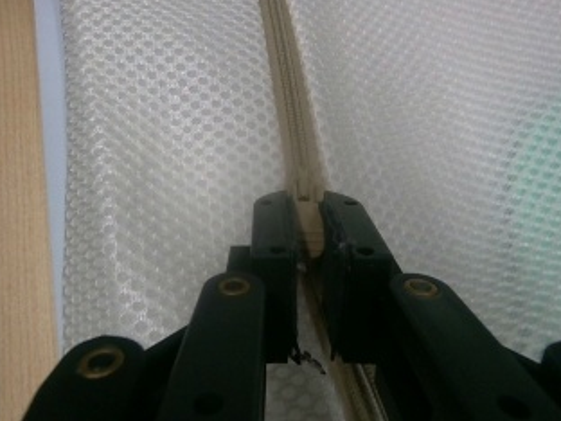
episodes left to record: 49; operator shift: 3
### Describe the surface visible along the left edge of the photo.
It is a light brown surface that looks like wood.

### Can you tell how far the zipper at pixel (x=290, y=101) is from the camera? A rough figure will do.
12 centimetres.

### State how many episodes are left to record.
There are 49 episodes left to record.

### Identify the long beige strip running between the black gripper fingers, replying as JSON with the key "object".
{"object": "zipper"}

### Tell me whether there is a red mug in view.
No, there is no red mug in view.

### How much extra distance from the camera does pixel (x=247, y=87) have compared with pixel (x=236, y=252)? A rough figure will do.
5 centimetres.

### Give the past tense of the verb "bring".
The past tense of "bring" is "brought".

